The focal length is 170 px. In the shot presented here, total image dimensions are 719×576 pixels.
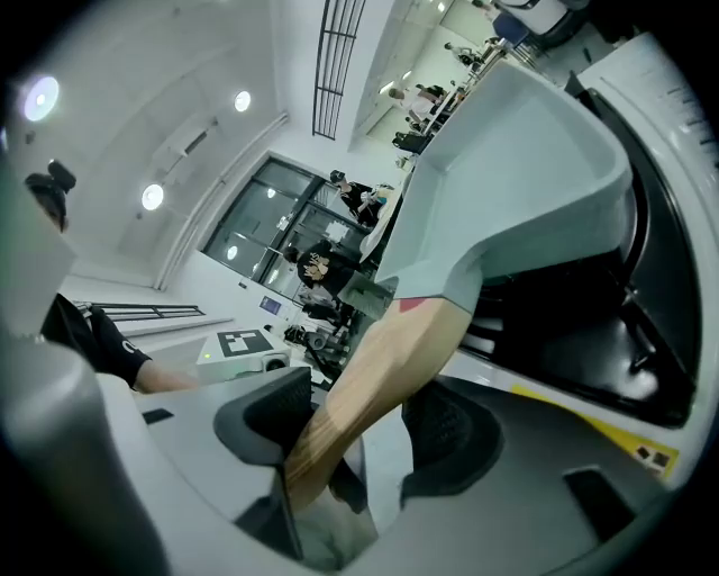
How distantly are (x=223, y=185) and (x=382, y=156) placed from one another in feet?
15.996

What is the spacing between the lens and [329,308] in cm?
334.9

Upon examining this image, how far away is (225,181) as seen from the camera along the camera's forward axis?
3608 millimetres

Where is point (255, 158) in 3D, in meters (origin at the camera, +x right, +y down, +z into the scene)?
(-3.083, -3.850, 3.934)

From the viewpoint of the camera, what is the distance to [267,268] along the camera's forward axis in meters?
4.079

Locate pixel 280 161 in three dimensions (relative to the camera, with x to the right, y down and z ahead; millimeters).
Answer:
(-2457, -3938, 4391)

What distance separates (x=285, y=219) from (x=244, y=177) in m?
1.908

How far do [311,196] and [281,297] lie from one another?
3.038 m

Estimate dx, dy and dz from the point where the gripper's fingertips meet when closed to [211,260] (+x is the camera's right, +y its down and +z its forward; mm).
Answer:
(-3716, -703, 3411)

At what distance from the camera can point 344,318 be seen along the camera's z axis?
3756mm

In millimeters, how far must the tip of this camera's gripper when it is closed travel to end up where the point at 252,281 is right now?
4420

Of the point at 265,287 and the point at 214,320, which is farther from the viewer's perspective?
the point at 265,287

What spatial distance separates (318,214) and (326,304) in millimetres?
2713

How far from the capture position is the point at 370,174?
14.823 feet

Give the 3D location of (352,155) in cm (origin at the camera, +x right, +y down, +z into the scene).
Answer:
(-17.9, -399.7, 447.3)

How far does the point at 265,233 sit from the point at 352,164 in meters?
3.218

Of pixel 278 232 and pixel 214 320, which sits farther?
pixel 278 232

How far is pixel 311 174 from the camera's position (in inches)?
179.12

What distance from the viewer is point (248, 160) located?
153.13 inches

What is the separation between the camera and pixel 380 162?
4621mm

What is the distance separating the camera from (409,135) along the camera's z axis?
2.423 metres

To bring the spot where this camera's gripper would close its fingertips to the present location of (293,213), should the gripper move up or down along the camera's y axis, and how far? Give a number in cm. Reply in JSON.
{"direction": "up", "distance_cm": 209.3}

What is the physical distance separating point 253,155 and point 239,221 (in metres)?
2.122
